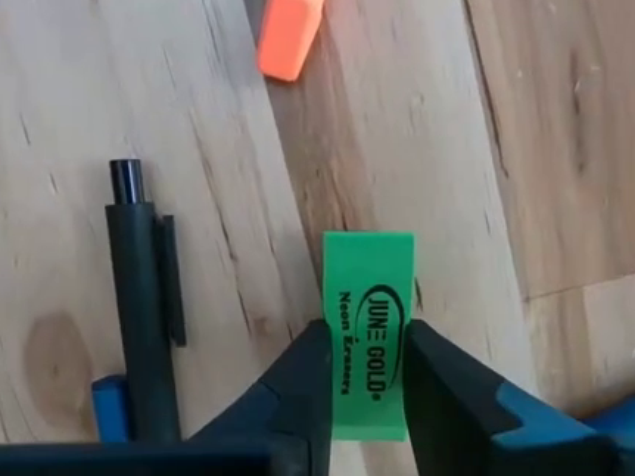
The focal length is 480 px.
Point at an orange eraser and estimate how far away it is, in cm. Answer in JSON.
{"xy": [279, 61], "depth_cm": 8.4}
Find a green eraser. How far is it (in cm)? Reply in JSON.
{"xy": [367, 257], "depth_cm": 9.0}
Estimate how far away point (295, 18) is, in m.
0.082
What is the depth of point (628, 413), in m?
0.095
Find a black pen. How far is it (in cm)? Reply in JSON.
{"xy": [142, 235], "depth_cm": 8.5}
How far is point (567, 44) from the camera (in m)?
0.084
